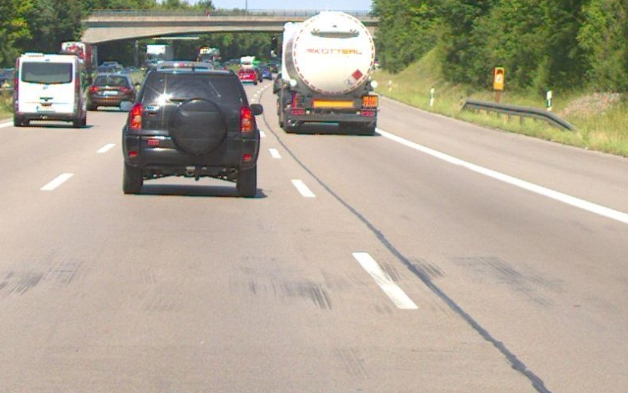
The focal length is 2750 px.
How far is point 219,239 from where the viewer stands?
2472cm

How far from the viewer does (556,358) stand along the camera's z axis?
15160 mm

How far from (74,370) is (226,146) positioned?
2040 centimetres

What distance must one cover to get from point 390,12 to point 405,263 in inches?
2079

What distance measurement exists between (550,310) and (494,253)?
18.6ft

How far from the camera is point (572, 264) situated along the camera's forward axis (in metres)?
23.0

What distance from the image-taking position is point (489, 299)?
749 inches

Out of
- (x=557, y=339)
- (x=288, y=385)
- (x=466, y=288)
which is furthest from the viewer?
(x=466, y=288)

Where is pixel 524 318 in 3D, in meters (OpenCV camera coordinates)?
(1.35, 0.78, 17.78)

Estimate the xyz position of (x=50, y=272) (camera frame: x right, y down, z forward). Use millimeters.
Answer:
(-1932, 558, 20164)

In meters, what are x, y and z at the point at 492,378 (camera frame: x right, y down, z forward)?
(0.90, 0.91, 13.85)

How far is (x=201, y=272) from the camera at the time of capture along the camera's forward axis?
2071 centimetres

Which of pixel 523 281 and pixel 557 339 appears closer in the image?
pixel 557 339

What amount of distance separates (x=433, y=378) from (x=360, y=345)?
5.85 feet

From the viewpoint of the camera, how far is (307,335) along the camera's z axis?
52.9 feet

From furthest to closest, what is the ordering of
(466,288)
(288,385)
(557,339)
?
1. (466,288)
2. (557,339)
3. (288,385)

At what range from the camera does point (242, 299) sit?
1846cm

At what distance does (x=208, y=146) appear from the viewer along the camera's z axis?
111 ft

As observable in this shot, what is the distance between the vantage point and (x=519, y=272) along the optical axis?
859 inches

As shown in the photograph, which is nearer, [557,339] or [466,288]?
[557,339]

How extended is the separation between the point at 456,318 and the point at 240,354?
2.87 metres

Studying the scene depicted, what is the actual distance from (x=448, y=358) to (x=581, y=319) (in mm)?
3161

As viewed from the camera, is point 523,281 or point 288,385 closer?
point 288,385
